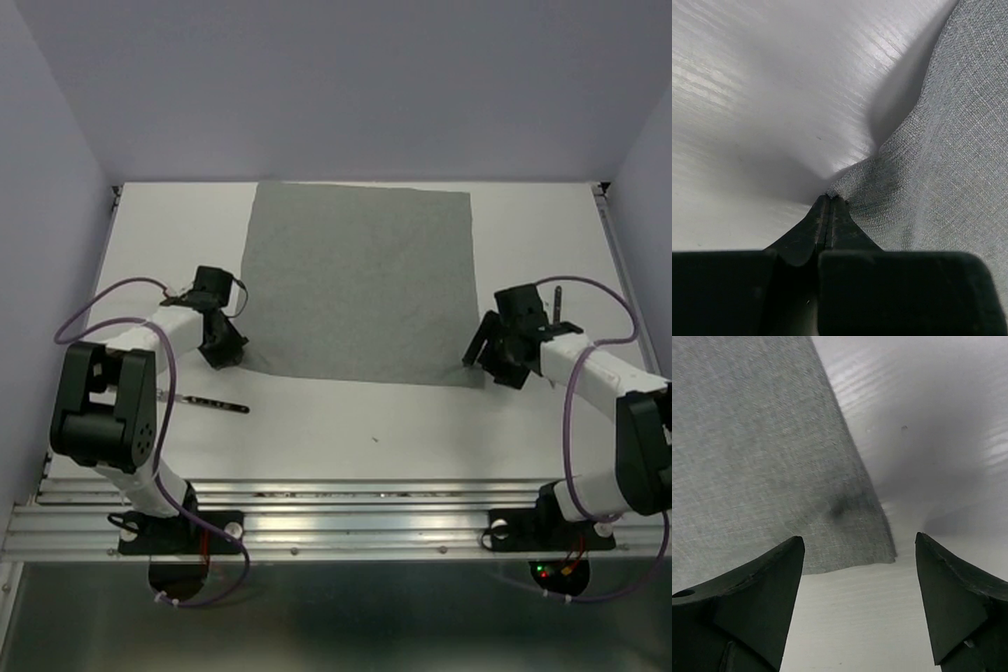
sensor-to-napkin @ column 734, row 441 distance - 159mm.
